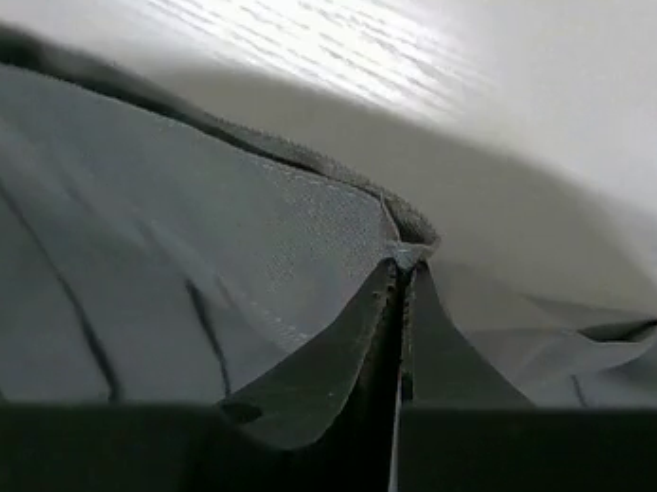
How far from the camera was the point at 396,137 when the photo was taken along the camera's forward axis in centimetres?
28.3

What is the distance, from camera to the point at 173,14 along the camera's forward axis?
30.1 centimetres

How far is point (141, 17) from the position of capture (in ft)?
1.000

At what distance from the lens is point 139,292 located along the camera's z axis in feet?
1.071

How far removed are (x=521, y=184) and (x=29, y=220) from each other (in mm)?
206

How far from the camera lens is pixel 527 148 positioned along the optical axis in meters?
0.270

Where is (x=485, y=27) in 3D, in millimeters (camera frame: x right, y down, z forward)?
(58, -81, 265)

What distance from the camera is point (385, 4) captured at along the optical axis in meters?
0.275

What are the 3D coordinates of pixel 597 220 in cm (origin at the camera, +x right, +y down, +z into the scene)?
(10.0, -0.9, 26.7)

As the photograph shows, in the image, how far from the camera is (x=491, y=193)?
0.908 feet

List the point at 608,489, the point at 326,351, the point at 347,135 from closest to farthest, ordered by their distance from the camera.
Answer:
the point at 608,489, the point at 326,351, the point at 347,135

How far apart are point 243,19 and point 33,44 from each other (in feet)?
0.306

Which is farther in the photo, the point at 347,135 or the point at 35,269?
the point at 35,269

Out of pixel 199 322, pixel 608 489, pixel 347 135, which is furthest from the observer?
pixel 199 322

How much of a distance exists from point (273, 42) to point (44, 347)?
167mm

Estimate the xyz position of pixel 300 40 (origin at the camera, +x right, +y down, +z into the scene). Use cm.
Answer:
(-1.1, -8.0, 28.7)

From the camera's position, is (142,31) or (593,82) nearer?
(593,82)

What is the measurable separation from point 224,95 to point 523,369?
15.8cm

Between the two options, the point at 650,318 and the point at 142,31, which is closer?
the point at 650,318

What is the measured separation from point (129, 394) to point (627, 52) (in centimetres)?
24.8

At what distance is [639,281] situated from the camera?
0.876 ft

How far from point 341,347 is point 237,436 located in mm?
57

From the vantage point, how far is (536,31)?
10.25 inches
